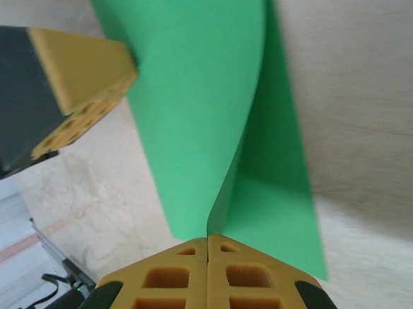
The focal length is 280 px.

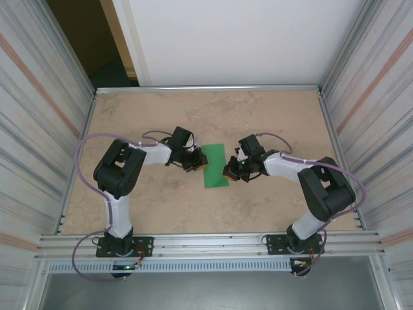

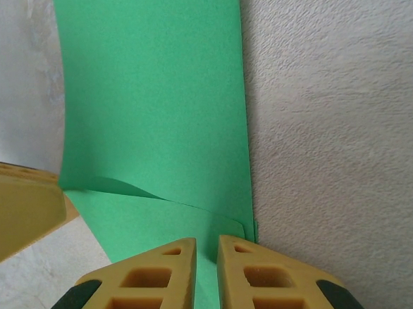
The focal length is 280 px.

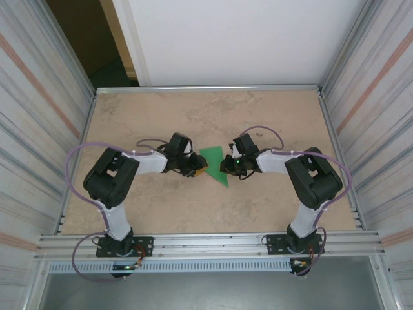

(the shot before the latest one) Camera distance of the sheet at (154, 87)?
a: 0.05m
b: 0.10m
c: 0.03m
b
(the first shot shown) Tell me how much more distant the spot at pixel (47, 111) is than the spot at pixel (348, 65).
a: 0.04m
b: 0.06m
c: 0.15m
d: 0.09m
a
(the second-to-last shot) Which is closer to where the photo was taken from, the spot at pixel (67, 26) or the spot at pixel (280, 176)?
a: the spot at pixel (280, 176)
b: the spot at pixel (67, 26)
a
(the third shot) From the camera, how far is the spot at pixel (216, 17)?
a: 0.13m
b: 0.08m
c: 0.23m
b
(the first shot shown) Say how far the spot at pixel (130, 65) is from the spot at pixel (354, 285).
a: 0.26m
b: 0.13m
b
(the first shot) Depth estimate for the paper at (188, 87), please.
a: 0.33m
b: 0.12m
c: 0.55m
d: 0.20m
b
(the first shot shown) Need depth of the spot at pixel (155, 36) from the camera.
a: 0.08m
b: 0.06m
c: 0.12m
c
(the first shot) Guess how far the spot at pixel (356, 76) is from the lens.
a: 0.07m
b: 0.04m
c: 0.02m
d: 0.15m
a
